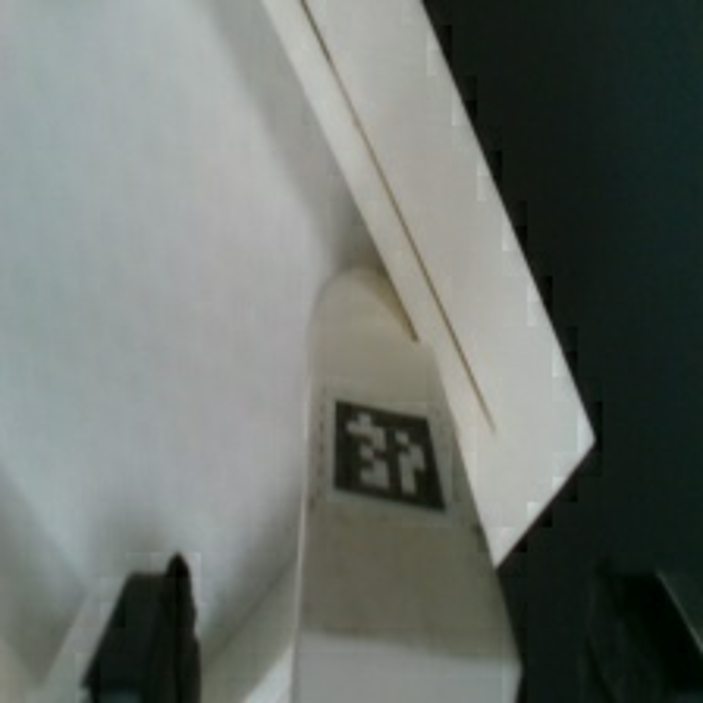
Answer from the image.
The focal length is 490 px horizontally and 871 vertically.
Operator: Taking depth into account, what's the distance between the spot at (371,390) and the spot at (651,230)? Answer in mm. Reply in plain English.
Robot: I get 103 millimeters.
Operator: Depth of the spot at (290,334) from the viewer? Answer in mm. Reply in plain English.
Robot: 158 millimeters from the camera.
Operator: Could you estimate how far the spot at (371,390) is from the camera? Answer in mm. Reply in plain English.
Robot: The camera is 112 millimeters from the spot at (371,390).
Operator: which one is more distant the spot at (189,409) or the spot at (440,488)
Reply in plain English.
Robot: The spot at (189,409) is the farther one.
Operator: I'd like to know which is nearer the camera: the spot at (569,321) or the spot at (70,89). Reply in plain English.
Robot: Going with the spot at (70,89).
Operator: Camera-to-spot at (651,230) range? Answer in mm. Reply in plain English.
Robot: 157 millimeters.
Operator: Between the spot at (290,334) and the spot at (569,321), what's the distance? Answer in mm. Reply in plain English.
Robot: I'd say 91 millimeters.
